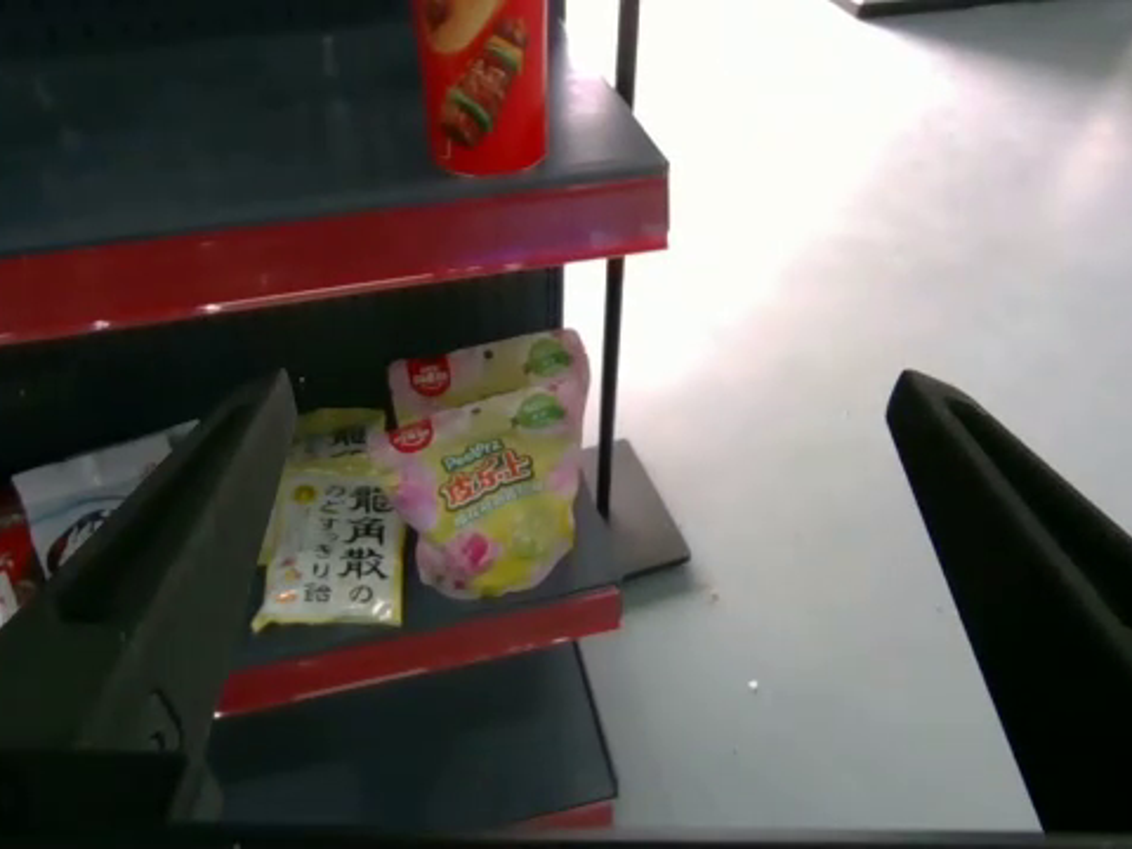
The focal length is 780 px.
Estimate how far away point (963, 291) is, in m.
1.898
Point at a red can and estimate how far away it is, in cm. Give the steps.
Location: (479, 116)
Endpoints: (425, 88), (545, 88)
Span in pixels = 545 - 425 = 120 px
True span: about 6.1 cm
Distance from the camera = focal length * true span / span in pixels = 780 * 6.1 / 120 = 39.6 cm
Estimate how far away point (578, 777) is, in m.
1.000
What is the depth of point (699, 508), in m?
1.430
